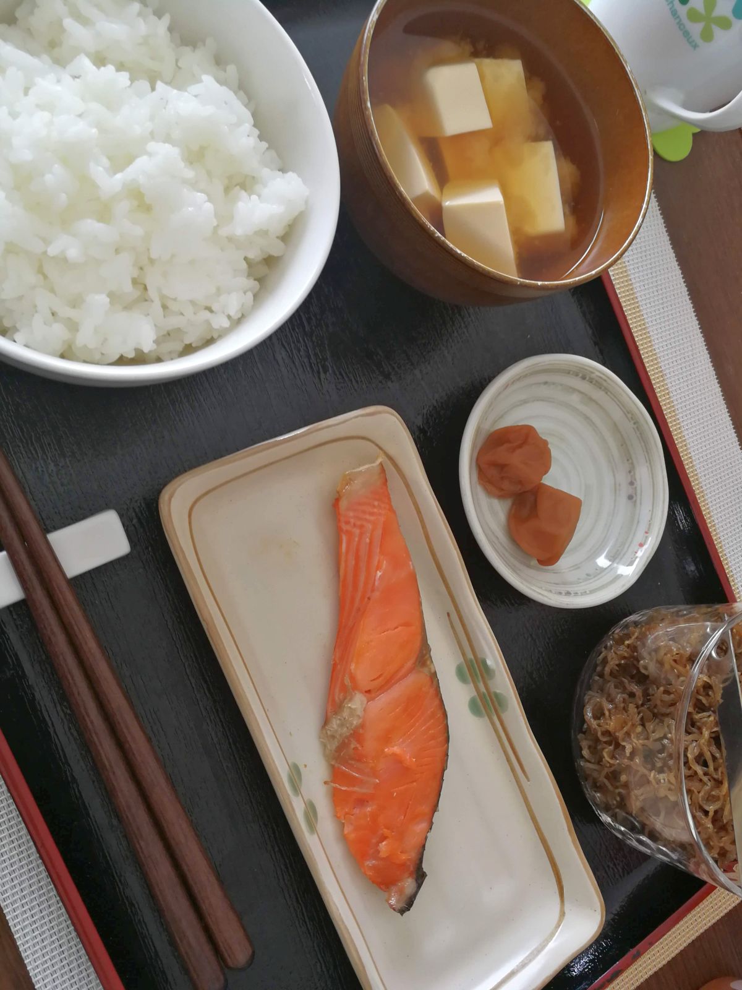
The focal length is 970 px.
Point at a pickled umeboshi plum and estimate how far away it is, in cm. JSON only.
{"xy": [544, 522], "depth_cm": 34.9}
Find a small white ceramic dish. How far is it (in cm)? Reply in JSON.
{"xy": [582, 469], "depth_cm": 37.1}
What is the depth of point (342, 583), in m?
0.336
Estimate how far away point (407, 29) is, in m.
0.316
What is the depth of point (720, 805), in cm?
33.3
